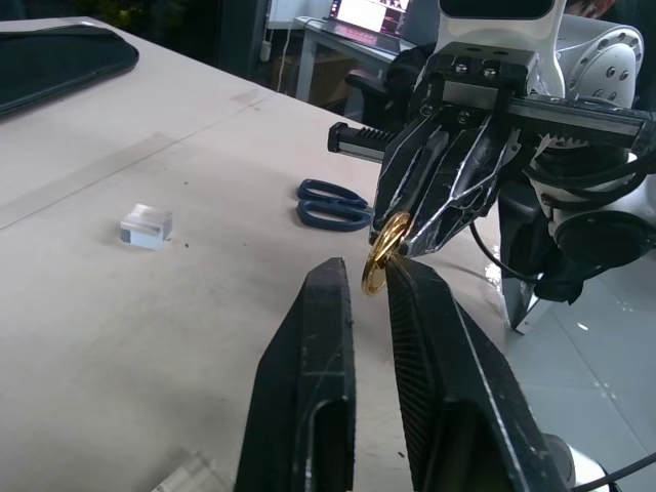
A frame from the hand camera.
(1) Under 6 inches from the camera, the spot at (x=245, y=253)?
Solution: Nope
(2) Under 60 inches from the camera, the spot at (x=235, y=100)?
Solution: Yep
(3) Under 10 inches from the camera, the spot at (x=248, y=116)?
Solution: Nope
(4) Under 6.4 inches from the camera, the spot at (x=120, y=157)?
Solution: Nope
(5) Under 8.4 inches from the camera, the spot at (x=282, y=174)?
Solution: Nope
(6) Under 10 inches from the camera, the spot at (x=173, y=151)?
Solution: Nope
